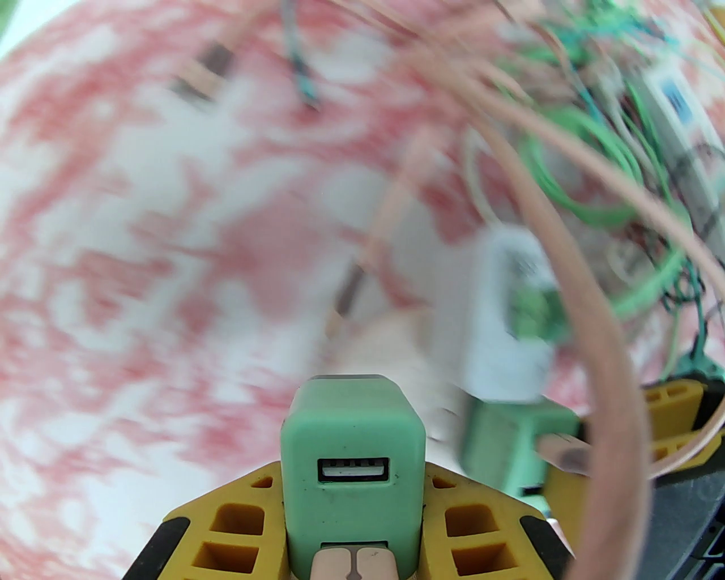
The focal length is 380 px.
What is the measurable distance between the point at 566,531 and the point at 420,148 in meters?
0.18

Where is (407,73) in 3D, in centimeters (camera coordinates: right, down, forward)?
(3.1, -12.0, 18.4)

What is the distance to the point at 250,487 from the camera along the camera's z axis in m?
0.07

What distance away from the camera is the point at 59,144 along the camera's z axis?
172 millimetres

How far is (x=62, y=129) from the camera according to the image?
6.77 inches

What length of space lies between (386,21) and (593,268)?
7.48 inches

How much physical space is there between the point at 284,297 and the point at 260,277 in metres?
0.01

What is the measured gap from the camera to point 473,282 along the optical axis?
0.343 ft

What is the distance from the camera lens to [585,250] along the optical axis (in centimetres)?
18.7

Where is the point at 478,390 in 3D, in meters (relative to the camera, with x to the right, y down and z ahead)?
(0.036, 0.028, 0.102)

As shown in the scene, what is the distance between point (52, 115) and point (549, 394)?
0.36 m

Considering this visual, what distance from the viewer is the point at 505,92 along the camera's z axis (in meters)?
0.18

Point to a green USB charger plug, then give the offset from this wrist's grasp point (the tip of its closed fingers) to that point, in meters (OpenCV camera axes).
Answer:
(351, 423), offset (0.005, -0.024, -0.030)

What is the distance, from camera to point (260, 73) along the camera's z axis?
0.18 m

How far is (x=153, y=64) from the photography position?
0.18 meters
